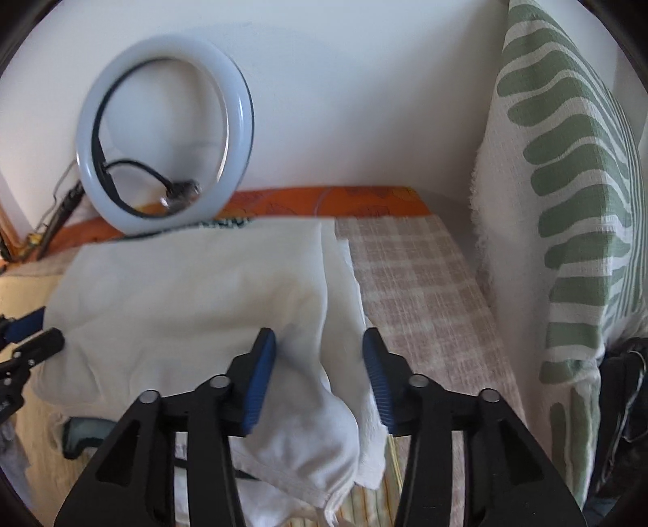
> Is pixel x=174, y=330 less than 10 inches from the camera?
Yes.
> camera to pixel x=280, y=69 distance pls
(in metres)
Its depth is about 0.212 metres.
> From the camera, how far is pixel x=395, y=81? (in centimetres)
Close to 23.2 centimetres.
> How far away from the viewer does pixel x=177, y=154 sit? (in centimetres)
Estimated at 26.2 centimetres.
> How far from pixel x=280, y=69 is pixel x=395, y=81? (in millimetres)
Close to 139 millimetres.
